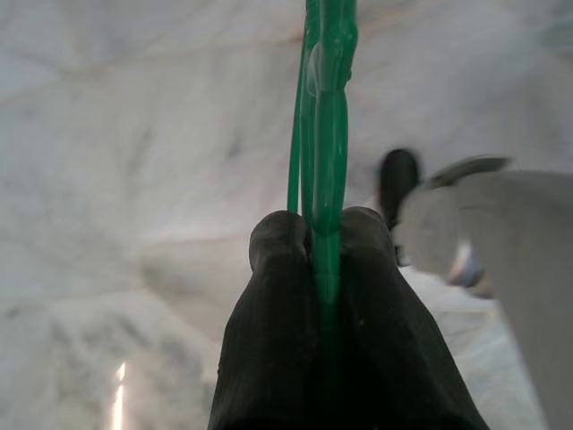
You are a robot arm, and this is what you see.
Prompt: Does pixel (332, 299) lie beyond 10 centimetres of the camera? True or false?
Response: False

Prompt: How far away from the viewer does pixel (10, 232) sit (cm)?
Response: It's 71.3 centimetres away.

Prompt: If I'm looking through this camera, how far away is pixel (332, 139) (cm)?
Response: 6.6 centimetres from the camera.

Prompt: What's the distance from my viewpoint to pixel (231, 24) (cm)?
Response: 56.1 centimetres.

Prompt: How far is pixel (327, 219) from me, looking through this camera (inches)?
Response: I'd say 2.8 inches.

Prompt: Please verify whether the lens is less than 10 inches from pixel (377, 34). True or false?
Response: False

